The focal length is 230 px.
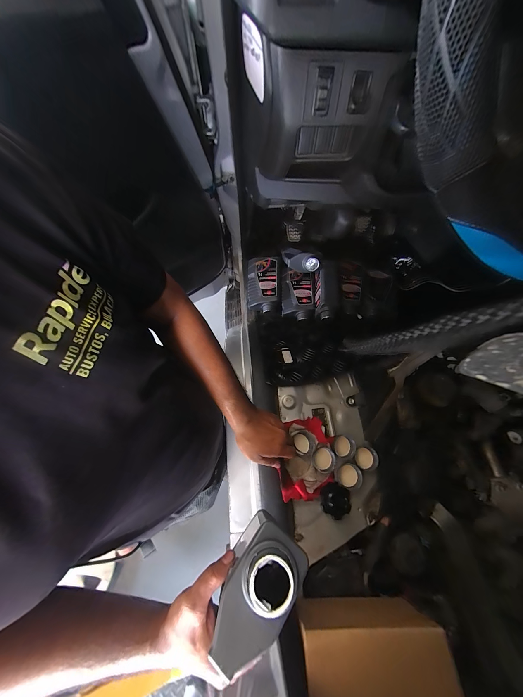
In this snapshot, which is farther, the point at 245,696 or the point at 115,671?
the point at 245,696

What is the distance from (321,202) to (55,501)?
0.679 meters

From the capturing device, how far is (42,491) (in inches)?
6.91

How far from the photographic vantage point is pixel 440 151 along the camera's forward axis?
0.555 ft

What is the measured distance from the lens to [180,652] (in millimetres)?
264

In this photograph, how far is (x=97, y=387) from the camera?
207 mm

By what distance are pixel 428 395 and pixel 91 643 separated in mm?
738

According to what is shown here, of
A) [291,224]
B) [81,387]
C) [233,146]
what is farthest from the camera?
[291,224]

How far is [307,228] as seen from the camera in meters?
0.881

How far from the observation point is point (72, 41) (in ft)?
1.136

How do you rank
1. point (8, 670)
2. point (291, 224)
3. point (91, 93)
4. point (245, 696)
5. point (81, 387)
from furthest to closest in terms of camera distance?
1. point (291, 224)
2. point (91, 93)
3. point (245, 696)
4. point (8, 670)
5. point (81, 387)

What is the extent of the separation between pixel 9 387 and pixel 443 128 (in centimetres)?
34.4

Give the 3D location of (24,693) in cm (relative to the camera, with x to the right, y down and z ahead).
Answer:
(-25.3, 36.9, 24.9)

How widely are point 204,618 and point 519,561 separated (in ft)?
2.191

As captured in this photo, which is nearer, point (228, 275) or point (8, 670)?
point (8, 670)

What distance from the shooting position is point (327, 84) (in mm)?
279

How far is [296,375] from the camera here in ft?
1.898

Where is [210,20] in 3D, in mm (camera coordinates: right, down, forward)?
(-81, -519, 368)

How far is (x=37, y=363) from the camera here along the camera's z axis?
0.553 ft

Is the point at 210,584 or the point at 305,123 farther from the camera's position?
the point at 305,123

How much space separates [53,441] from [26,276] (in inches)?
4.88

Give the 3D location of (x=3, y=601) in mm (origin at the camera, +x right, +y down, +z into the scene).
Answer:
(-188, 185, 170)

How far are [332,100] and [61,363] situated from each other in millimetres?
428
